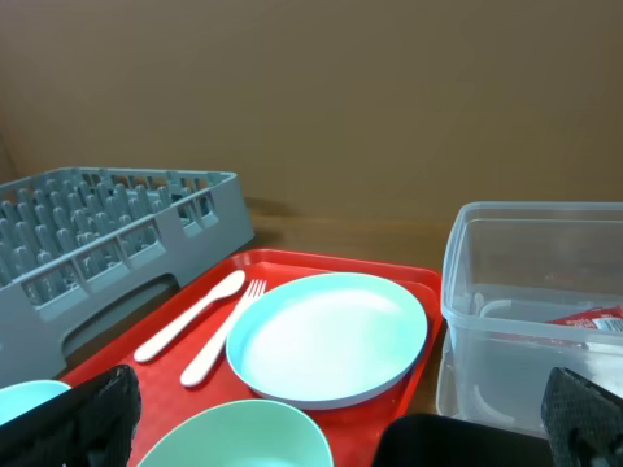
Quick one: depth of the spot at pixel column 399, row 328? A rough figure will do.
390 millimeters.
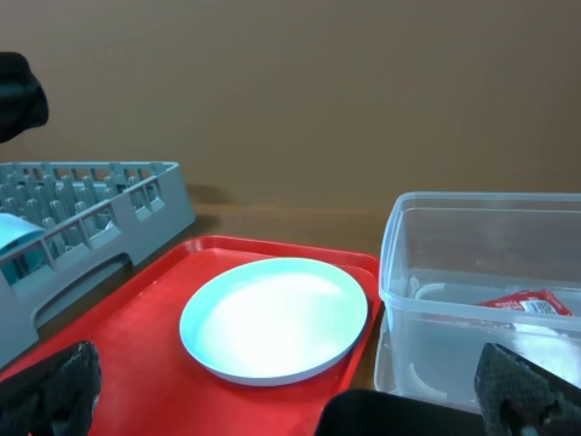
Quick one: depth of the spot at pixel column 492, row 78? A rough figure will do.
491 millimeters.
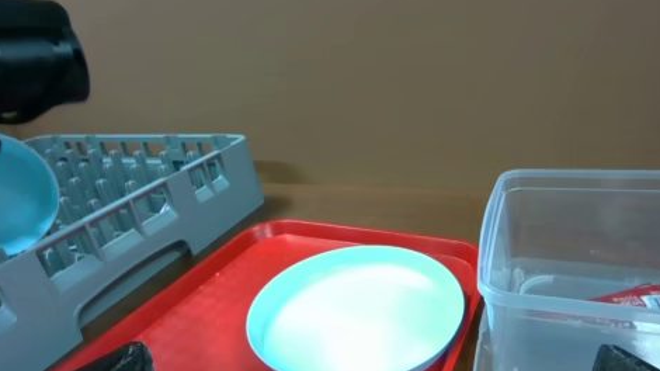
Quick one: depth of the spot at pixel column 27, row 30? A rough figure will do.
311 millimeters.
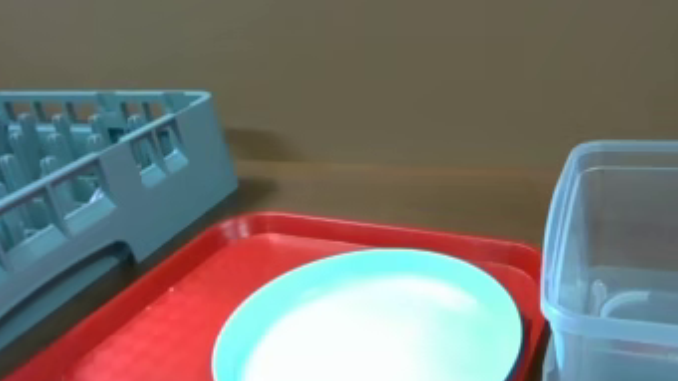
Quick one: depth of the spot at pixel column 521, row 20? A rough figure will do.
552 millimeters.
